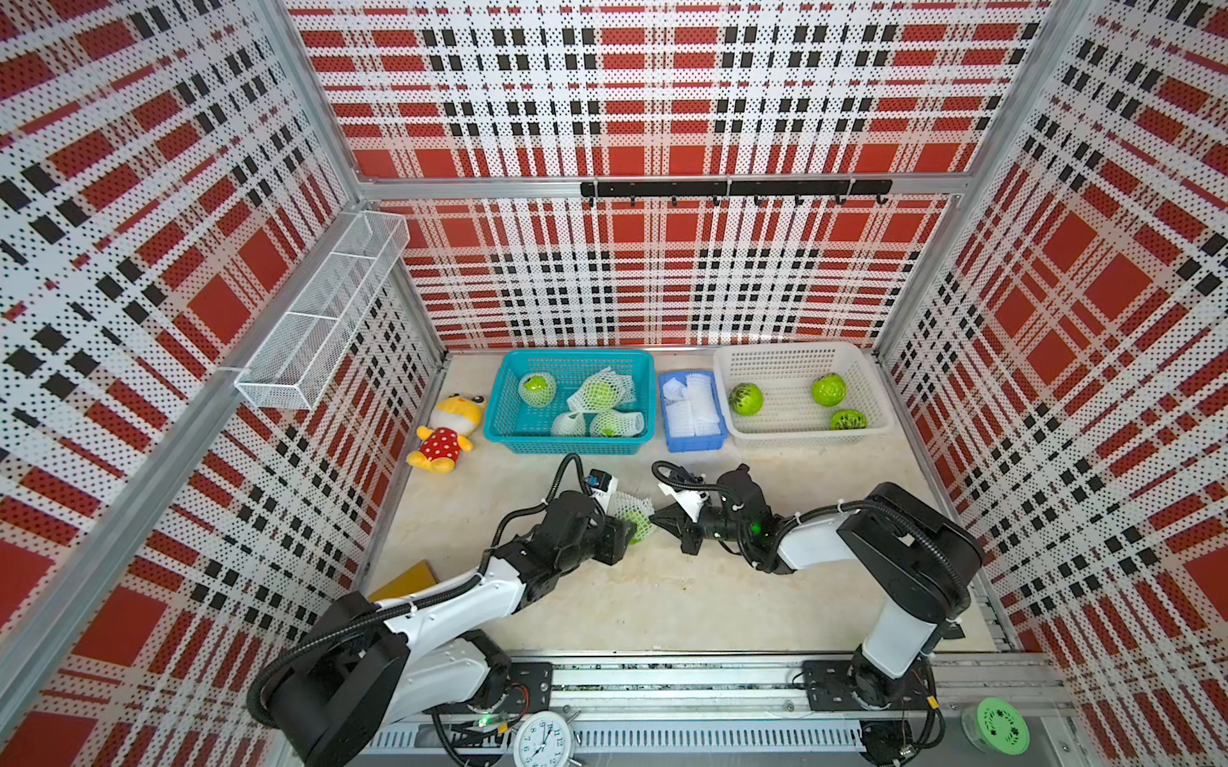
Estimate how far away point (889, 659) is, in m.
0.61
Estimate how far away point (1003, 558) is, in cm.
86.8
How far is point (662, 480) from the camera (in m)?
0.68
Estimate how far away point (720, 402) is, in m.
1.00
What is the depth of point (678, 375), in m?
1.11
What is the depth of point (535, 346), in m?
1.28
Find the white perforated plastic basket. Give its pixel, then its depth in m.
(799, 415), 1.098 m
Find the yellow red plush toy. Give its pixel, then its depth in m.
(458, 415), 1.014 m
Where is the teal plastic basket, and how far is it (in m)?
(577, 401), 1.000 m
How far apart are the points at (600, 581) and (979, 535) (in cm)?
75.4
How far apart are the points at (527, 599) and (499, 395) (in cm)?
51.2
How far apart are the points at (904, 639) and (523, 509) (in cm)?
51.8
